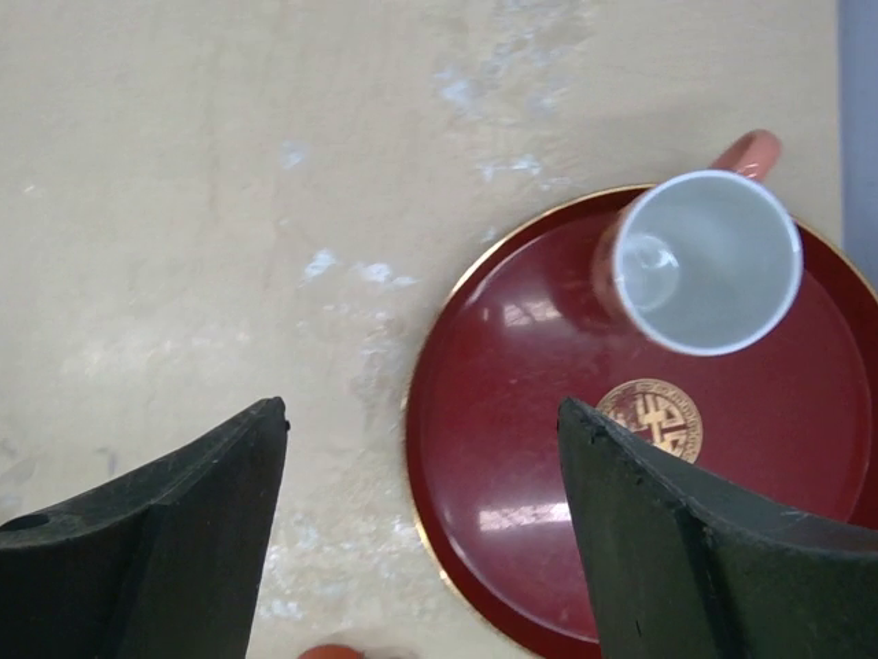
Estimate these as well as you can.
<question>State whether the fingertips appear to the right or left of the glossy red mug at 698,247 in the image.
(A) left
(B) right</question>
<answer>A</answer>
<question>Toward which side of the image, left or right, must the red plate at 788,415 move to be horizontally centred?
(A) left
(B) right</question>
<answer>A</answer>
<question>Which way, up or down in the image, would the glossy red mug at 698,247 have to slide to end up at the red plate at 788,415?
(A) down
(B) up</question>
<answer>A</answer>
